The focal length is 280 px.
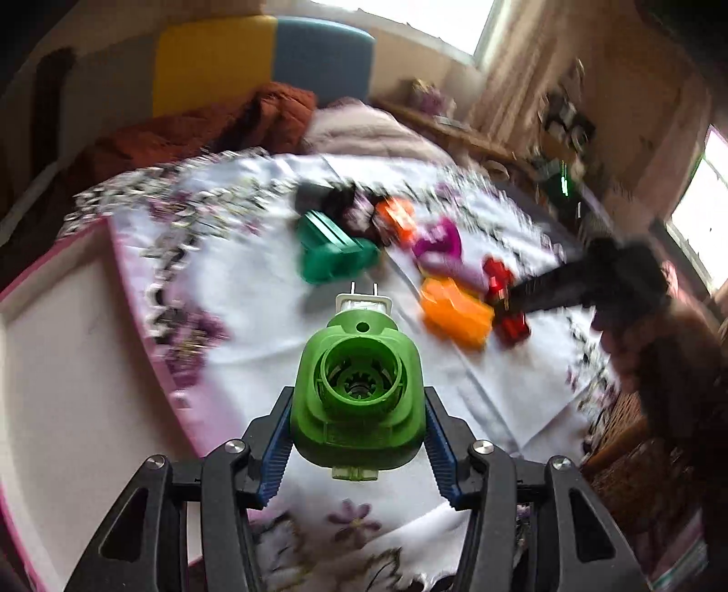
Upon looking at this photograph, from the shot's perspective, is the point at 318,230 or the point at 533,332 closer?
the point at 318,230

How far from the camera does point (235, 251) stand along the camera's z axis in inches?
8.82

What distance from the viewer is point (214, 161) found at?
1.082 ft

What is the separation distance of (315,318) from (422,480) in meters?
0.133

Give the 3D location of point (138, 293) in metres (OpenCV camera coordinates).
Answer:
(-0.180, -0.020, 0.178)

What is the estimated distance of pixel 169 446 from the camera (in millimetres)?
119

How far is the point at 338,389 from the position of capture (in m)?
0.101

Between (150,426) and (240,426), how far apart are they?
0.189ft

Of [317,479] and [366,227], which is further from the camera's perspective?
[366,227]

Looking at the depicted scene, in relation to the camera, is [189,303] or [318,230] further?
[318,230]

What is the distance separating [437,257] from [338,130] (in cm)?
49.3

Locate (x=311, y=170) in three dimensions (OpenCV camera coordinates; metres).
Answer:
(-0.065, -0.211, 0.359)

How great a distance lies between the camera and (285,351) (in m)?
0.179

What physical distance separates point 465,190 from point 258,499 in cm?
55.0

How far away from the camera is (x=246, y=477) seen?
66 millimetres

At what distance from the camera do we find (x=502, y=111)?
1.079 m

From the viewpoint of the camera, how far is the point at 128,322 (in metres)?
0.154

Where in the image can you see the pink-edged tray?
[68, 364]

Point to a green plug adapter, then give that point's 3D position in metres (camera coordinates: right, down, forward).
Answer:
(357,387), at (0.000, 0.026, 0.102)

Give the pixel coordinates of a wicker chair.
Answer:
(637, 437)
